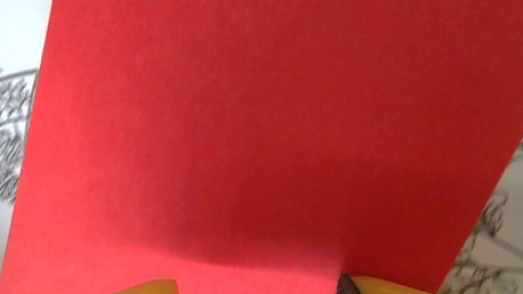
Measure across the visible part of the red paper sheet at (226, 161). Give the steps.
Actual span ≈ 9.6 cm
Edges: (35, 107), (468, 231)
Apparent span = √((468 - 35)² + (231 - 107)²) = 450 px
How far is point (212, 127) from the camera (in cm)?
9.1
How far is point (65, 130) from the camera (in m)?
0.103
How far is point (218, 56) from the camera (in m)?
0.087
